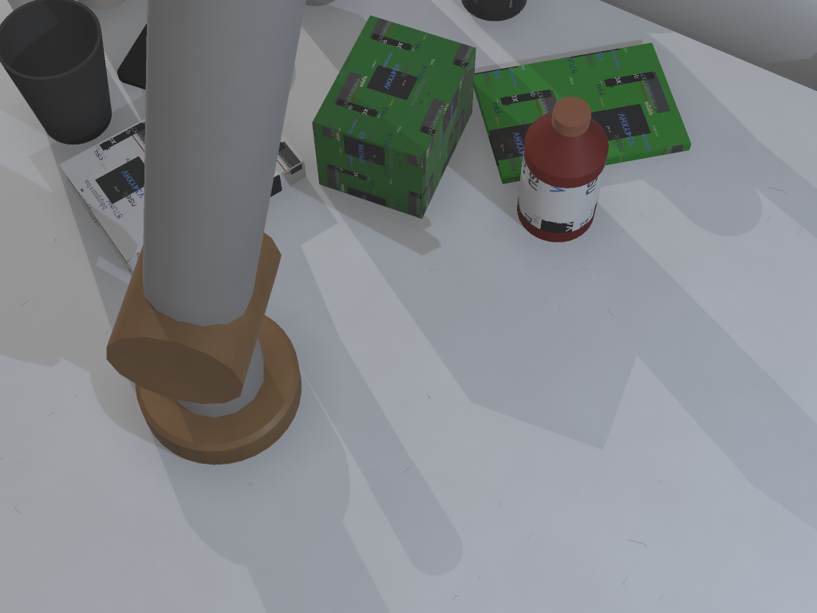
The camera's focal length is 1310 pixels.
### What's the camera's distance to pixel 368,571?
around 99.4 centimetres

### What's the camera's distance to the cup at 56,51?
around 117.3 centimetres

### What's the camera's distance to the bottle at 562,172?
around 104.7 centimetres

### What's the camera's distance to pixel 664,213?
around 114.8 centimetres

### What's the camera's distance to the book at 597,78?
around 120.8 centimetres

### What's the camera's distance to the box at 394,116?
around 108.6 centimetres

